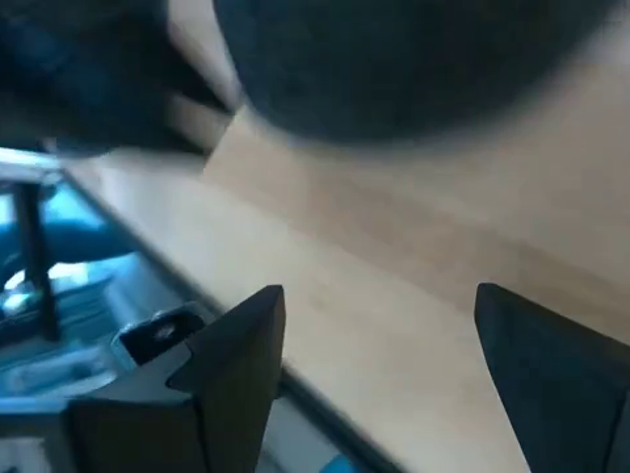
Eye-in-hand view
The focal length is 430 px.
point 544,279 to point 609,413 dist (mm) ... 47
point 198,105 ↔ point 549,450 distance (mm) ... 109
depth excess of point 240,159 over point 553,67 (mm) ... 106
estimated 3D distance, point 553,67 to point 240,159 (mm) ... 136
